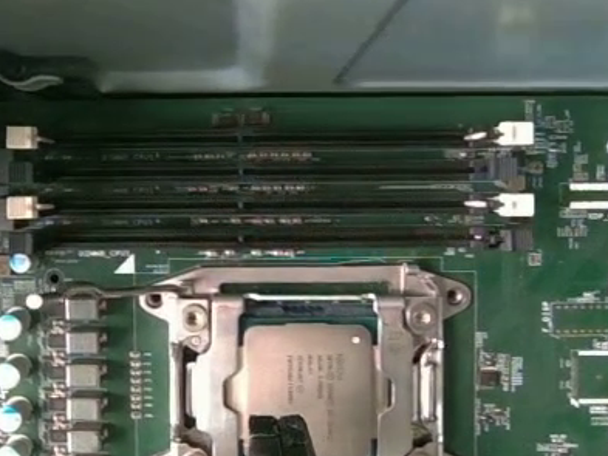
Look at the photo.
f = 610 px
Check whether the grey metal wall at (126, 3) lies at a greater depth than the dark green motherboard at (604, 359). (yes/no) No
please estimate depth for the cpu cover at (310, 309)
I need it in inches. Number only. 7.6
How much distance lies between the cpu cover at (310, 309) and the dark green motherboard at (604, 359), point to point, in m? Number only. 0.095
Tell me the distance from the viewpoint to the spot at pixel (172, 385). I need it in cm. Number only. 18.7
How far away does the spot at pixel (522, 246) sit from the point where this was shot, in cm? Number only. 18.1
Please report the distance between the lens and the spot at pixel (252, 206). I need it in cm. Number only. 19.0
